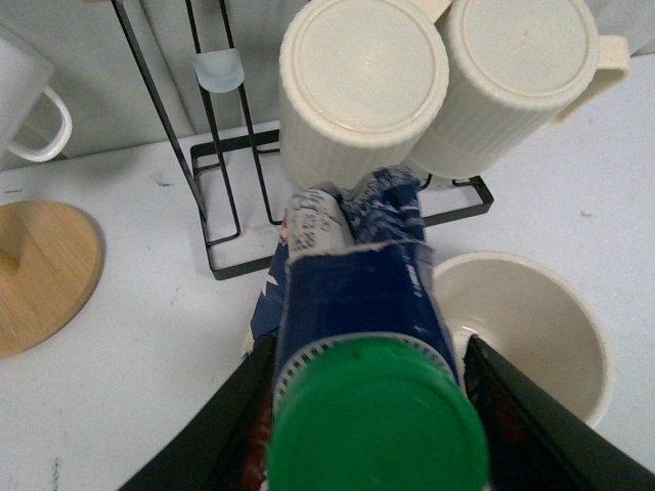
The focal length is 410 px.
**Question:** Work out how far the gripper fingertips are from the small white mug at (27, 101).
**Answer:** ~0.223 m

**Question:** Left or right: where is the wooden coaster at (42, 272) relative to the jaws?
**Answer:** left

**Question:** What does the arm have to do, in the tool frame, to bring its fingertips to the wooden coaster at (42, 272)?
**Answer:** 0.209 m left, 0.085 m down and 0.162 m forward

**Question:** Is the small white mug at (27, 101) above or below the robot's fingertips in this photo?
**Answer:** above

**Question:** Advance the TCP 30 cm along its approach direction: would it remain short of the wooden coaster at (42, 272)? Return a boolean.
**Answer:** false

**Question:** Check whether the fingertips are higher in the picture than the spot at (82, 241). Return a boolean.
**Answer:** false

